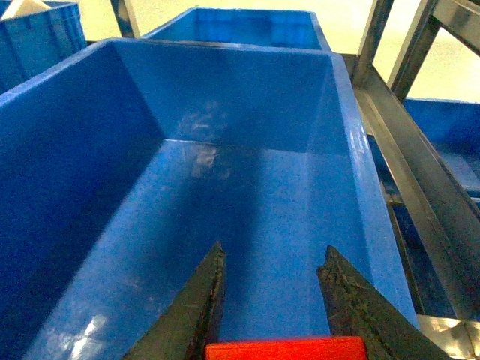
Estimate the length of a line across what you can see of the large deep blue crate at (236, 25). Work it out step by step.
True size: about 32.6 cm
Opposite edges: (168, 21), (322, 31)
Apparent size = sqrt((322 - 168)^2 + (31 - 21)^2) = 154 px
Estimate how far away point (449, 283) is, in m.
0.363
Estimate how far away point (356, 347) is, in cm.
7.1
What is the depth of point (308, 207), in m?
0.426
